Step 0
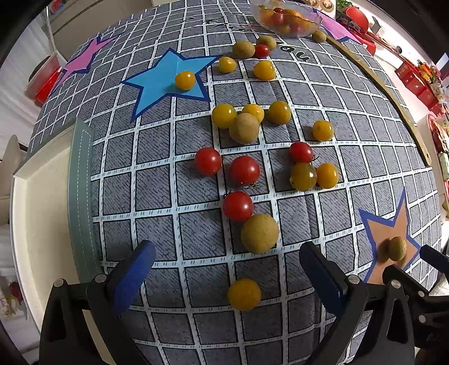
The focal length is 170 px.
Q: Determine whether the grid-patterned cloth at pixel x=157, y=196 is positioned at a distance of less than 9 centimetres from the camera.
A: no
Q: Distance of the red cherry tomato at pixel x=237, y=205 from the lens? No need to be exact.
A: Somewhere near 11 centimetres.
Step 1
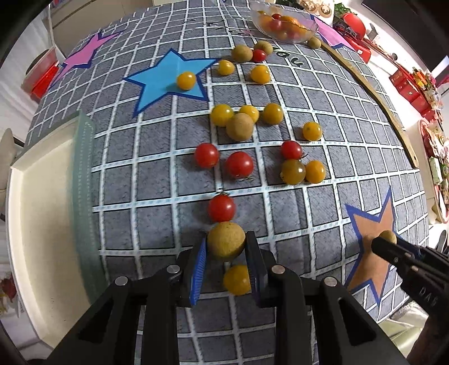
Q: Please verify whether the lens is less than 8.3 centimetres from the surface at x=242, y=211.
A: no
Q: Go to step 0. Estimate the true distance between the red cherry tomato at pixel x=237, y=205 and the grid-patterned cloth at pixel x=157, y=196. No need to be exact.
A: Close to 7 centimetres.
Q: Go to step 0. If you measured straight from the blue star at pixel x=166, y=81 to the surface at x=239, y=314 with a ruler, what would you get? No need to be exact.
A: About 24 centimetres, straight-line.
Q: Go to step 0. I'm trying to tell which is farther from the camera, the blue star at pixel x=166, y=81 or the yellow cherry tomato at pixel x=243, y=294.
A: It would be the blue star.
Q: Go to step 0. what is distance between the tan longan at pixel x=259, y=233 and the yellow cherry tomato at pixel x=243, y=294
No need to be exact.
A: 4 centimetres or so.
